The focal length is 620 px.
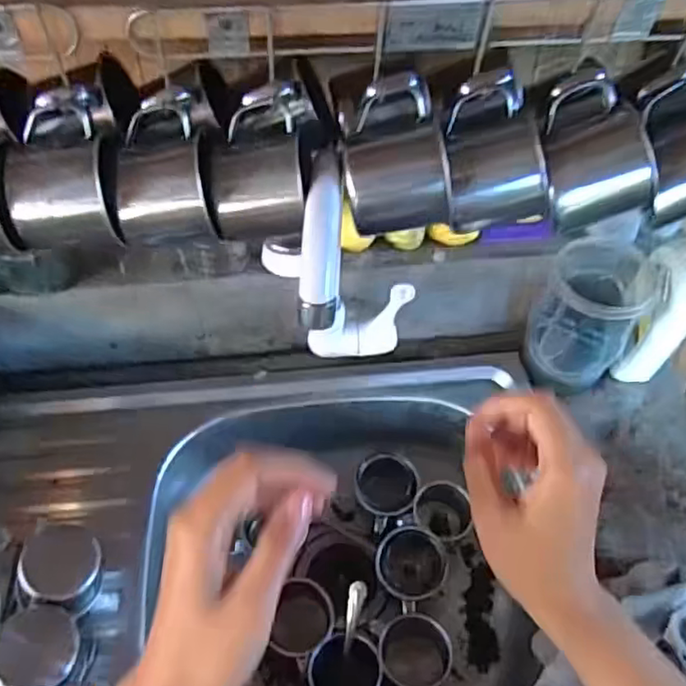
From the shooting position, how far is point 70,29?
0.356m

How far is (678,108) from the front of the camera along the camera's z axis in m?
0.422

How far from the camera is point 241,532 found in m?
0.675

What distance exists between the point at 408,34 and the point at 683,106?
0.193 m

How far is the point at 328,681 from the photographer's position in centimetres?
60.2

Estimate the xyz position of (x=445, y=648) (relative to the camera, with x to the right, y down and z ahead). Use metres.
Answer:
(0.101, 0.301, 0.607)

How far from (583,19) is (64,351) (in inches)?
23.69

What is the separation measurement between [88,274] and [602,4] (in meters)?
0.519

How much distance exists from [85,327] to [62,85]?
1.160 feet

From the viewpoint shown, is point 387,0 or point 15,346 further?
point 15,346

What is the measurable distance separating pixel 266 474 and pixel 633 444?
19.97 inches

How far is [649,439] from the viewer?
67.1 centimetres

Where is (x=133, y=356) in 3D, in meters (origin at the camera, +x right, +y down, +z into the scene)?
(-0.248, 0.017, 0.726)

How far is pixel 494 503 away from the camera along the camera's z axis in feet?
1.098

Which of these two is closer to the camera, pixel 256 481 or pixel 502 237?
pixel 256 481

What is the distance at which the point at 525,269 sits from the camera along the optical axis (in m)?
0.685

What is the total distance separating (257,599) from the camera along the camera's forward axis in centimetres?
27.4

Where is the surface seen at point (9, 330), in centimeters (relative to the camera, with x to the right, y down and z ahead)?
(-36.5, -1.3, 66.8)

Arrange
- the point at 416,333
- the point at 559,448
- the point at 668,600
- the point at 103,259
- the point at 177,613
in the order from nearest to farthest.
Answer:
the point at 177,613, the point at 559,448, the point at 668,600, the point at 103,259, the point at 416,333

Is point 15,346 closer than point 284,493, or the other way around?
point 284,493

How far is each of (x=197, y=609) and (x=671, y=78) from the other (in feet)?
1.407

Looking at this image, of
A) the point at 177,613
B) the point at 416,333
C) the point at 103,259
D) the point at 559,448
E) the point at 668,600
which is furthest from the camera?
the point at 416,333

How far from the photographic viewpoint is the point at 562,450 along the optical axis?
331mm
